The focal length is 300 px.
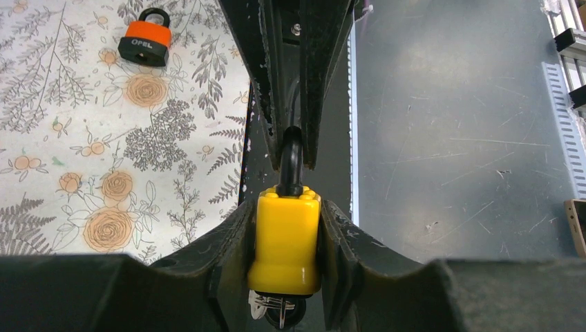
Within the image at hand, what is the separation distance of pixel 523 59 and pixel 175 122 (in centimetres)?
54.4

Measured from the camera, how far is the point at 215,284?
0.066 meters

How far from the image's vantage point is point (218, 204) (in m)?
0.298

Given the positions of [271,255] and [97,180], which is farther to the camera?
[97,180]

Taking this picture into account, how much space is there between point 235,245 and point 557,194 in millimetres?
502

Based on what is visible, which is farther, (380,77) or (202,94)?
(380,77)

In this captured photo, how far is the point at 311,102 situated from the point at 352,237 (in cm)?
4.9

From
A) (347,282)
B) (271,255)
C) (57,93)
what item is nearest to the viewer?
(347,282)

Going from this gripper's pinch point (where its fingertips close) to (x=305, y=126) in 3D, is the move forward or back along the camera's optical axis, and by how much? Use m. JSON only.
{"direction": "back", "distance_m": 0.036}

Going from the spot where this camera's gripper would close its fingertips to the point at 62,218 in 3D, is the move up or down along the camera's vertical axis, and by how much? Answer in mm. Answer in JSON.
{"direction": "down", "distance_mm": 25}

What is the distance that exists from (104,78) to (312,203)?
30.5 centimetres

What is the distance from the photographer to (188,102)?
0.322 m

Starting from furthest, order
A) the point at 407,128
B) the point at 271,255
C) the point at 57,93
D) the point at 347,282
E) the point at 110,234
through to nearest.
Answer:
the point at 407,128, the point at 57,93, the point at 110,234, the point at 271,255, the point at 347,282

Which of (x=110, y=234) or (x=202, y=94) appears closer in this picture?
(x=110, y=234)

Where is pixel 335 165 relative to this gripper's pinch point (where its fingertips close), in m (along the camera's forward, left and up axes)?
(0.189, -0.049, 0.023)

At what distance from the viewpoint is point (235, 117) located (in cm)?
33.0

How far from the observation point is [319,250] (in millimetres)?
112

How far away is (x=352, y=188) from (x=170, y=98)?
0.222 metres

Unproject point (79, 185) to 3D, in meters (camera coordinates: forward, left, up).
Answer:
(0.272, 0.199, -0.015)

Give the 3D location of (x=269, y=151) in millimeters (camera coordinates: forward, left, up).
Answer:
(121, 10, 7)

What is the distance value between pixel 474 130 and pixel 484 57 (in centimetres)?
14.0

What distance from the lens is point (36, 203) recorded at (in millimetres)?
260

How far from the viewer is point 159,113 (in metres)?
0.311

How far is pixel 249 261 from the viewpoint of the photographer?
0.112 m

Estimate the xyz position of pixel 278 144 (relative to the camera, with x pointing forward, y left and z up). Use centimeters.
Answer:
(11.7, 0.6, 0.9)

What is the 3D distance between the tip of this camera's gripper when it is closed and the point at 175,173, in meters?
0.188

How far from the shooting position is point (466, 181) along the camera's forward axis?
378 millimetres
